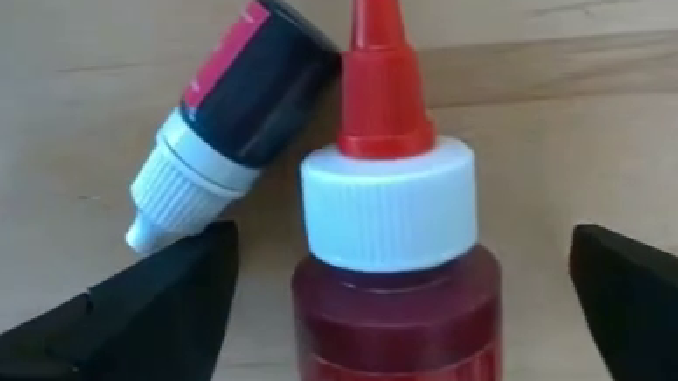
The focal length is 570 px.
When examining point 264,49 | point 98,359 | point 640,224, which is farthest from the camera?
point 640,224

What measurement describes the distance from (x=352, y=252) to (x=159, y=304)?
0.027 meters

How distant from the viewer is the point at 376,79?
0.083m

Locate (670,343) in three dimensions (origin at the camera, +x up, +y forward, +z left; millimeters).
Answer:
(-21, 79, -46)

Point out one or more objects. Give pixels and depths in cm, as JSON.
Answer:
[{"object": "red dye bottle", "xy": [395, 299], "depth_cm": 8.4}, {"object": "small dropper bottle", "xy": [238, 105], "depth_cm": 8.9}]

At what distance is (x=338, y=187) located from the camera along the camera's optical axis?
0.266 feet

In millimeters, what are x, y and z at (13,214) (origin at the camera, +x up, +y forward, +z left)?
(-4, 107, 61)

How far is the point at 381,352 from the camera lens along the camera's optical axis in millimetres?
83

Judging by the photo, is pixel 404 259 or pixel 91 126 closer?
pixel 404 259

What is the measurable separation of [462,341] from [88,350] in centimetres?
5.0

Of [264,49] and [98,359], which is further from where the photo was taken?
[264,49]

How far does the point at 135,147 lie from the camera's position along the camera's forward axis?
104 millimetres

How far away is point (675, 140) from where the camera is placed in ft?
0.355

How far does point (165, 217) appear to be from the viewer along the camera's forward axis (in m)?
0.095

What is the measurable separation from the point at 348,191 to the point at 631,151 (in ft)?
0.206

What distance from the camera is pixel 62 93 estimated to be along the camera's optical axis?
0.101 meters

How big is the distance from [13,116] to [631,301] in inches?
4.29

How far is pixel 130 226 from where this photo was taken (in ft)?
0.356
